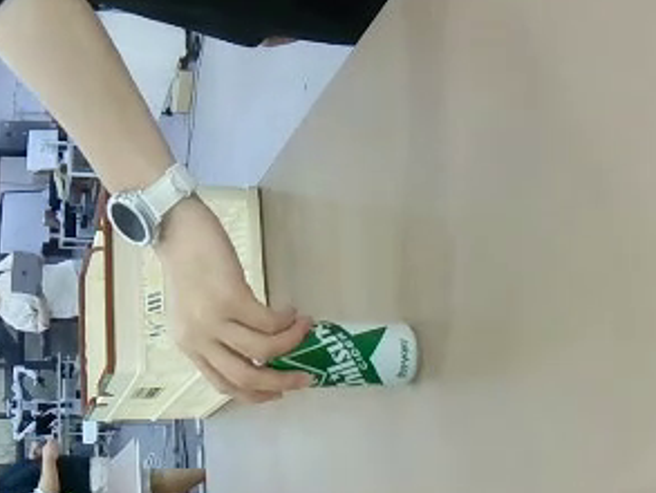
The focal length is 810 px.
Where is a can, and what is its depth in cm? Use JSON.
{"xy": [348, 355], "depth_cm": 64.1}
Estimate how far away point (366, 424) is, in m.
0.758
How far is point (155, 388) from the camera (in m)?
1.081
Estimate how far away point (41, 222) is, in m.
5.258
